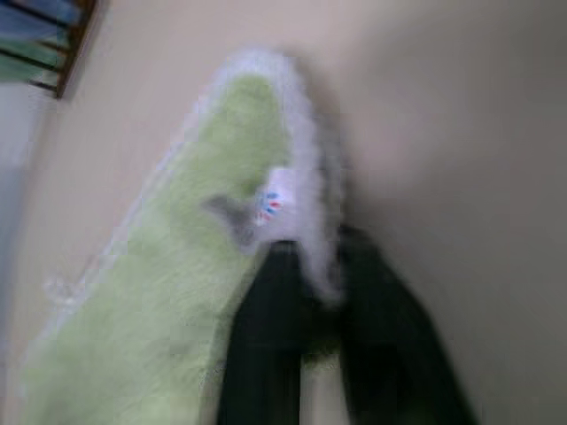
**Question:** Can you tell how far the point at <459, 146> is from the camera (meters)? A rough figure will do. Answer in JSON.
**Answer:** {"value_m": 0.08}

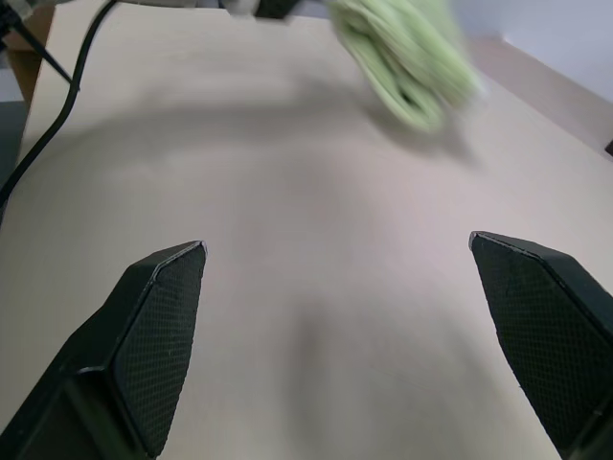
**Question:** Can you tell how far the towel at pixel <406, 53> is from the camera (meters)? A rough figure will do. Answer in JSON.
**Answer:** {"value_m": 0.29}

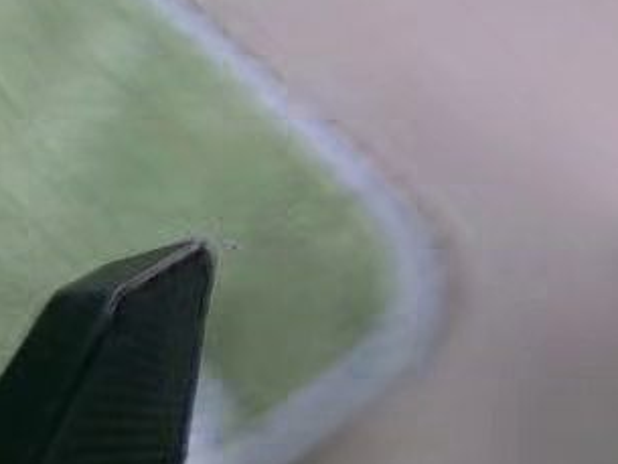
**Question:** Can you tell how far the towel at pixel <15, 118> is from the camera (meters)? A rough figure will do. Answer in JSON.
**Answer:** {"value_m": 0.18}

